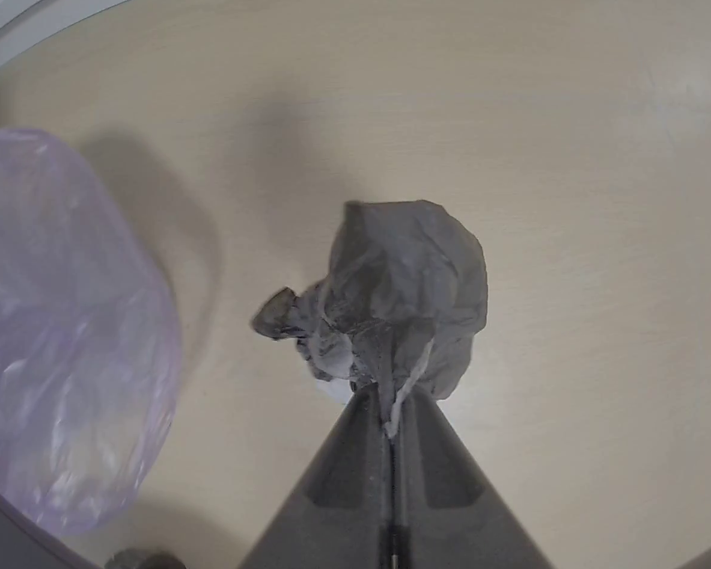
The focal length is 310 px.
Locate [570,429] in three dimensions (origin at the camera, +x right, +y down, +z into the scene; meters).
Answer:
(0.233, 0.172, 0.293)

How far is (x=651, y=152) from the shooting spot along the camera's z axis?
27.1cm

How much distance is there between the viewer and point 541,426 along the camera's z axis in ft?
0.97

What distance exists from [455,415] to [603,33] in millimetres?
540

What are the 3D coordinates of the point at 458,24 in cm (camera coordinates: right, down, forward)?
(12.2, -31.1, 28.1)

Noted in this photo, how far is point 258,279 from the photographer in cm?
30.8

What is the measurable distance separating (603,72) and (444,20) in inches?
8.96

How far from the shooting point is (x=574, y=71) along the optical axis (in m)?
0.27

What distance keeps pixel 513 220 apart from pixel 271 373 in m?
0.29

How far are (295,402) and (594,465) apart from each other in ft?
1.17

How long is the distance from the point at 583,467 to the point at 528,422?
0.370 feet

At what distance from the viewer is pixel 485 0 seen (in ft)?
0.91

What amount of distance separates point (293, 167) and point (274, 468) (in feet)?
1.03

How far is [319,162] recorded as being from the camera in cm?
29.9

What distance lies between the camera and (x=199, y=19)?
0.992ft

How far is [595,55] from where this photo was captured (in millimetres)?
269

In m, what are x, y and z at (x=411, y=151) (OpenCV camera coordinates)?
(0.057, -0.133, 0.292)

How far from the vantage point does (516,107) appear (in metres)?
0.28
